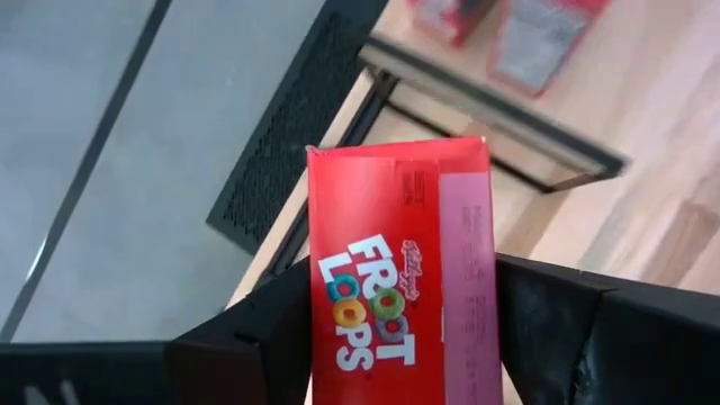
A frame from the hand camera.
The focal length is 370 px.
> So how far away from us is pixel (570, 41) in this picture? Use inches. Tell me briefly.
The camera is separated from pixel (570, 41) by 15.4 in.
> Can you tell how far pixel (551, 32) is from the camera? Use inches. Tell me briefly.
Judging by eye, pixel (551, 32) is 15.7 in from the camera.
> Say the depth of pixel (257, 276). Use inches. Answer in a sentence.
Seen from the camera, pixel (257, 276) lies at a depth of 17.5 in.
> Tell me the distance from the camera to pixel (376, 381). Use inches. Tell me briefly.
The z-distance from the camera to pixel (376, 381) is 3.2 in.
> What is the distance between the camera and pixel (179, 125)? Use inches. Answer in a sentence.
From where the picture was taken, pixel (179, 125) is about 59.4 in away.
> Are the camera and pixel (335, 63) less than 22 in apart? (yes/no)
no
